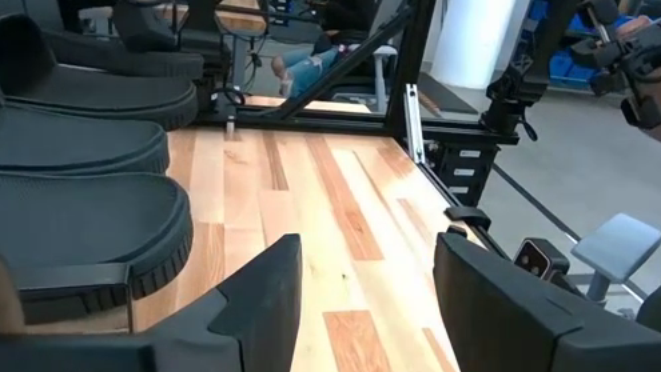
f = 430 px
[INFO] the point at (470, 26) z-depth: 186.7 inches.
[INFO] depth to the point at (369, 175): 26.9 inches.
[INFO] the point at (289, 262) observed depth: 3.4 inches.
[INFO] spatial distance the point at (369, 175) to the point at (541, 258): 11.5 inches.
